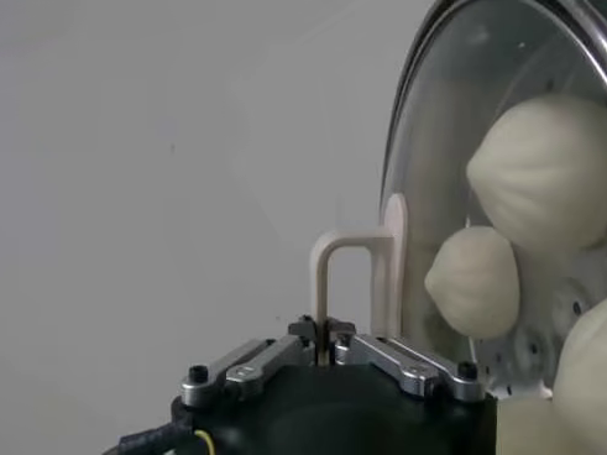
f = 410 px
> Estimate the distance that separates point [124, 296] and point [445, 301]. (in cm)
43.9
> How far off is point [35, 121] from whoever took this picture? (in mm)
524
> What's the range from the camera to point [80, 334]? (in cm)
55.5
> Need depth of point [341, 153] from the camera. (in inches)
21.1
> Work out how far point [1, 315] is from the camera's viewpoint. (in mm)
549
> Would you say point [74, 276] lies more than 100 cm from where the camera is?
No
